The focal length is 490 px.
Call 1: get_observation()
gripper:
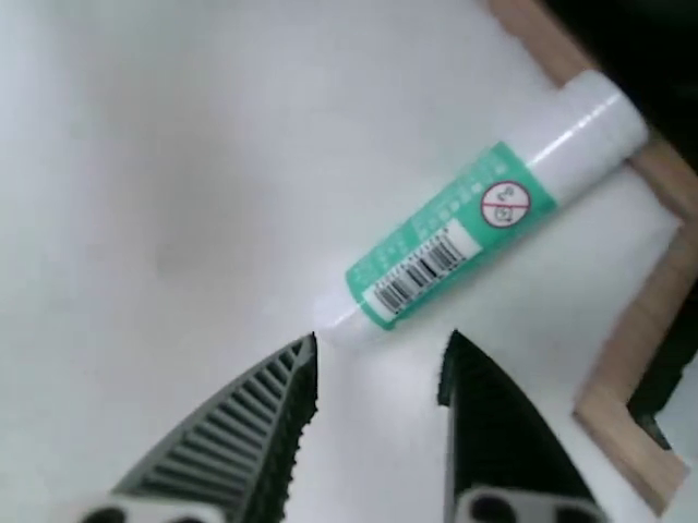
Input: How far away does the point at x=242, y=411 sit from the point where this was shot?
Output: 10.3 centimeters
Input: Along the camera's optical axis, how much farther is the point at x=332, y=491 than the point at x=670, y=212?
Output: 5.1 centimeters
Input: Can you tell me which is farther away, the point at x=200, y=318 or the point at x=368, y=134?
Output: The point at x=200, y=318
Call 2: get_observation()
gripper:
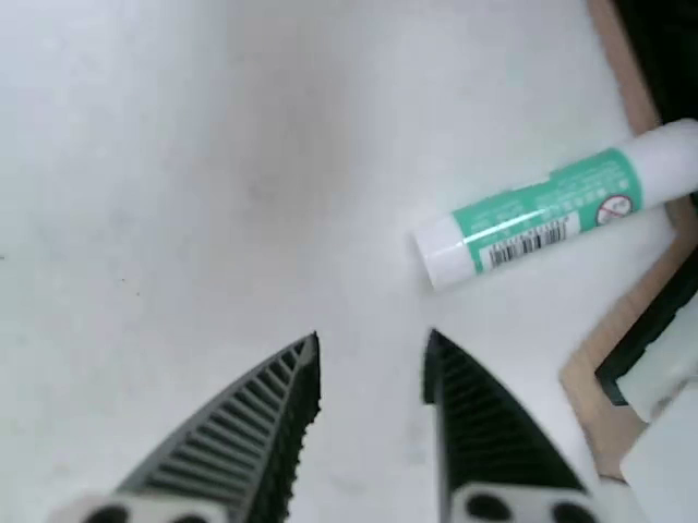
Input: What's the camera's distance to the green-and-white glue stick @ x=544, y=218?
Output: 14.2 centimeters
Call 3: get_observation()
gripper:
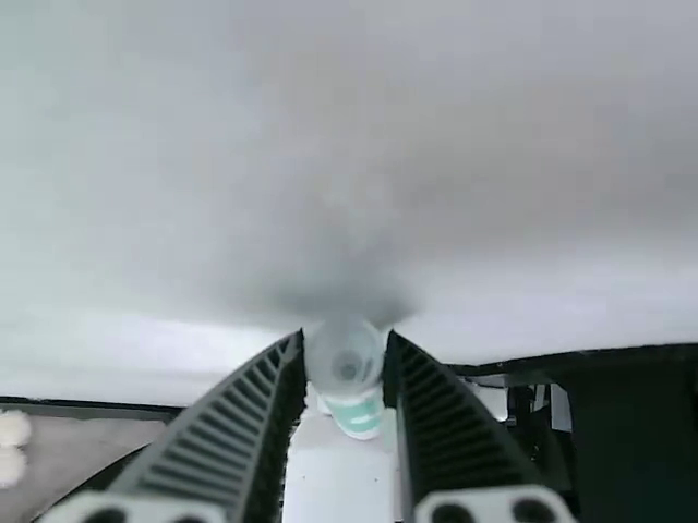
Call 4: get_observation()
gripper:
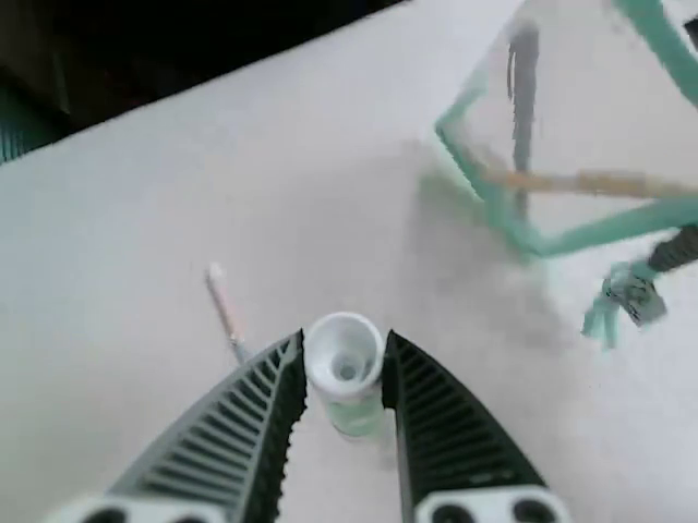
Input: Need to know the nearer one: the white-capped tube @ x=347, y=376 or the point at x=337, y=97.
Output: The white-capped tube @ x=347, y=376
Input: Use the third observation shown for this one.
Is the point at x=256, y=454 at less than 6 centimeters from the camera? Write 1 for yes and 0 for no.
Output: 0
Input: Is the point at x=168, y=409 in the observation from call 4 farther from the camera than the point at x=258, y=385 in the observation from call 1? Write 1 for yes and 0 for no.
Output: 1
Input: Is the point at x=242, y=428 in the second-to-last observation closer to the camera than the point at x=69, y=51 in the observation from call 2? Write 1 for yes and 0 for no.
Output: 1
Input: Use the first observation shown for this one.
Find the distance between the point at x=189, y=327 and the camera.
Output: 15.3 centimeters
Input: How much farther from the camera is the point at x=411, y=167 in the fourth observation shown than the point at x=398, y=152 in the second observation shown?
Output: 24.3 centimeters
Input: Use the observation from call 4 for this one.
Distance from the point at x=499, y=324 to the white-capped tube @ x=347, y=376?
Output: 23.8 centimeters
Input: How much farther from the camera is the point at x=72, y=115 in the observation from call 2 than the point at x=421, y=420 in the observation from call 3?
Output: 3.2 centimeters
